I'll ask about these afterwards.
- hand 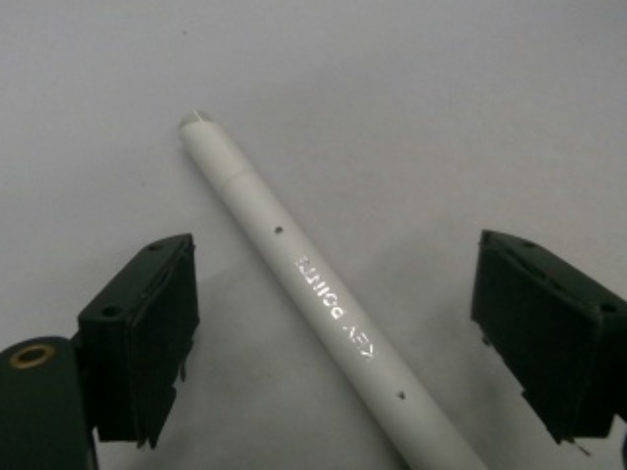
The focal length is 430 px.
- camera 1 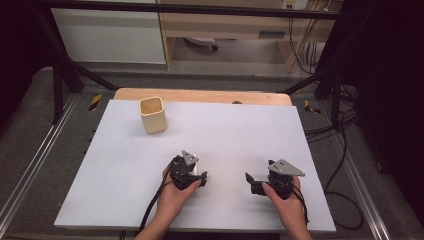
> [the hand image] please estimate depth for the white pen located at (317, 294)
0.105 metres
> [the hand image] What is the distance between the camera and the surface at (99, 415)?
0.061 metres
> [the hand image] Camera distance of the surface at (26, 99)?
0.138 metres
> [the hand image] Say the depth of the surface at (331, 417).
0.101 metres
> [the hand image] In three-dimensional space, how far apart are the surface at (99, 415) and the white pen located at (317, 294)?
0.056 metres
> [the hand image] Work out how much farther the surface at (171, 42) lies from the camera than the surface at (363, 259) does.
0.034 metres
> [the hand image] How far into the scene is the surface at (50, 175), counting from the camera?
0.125 metres
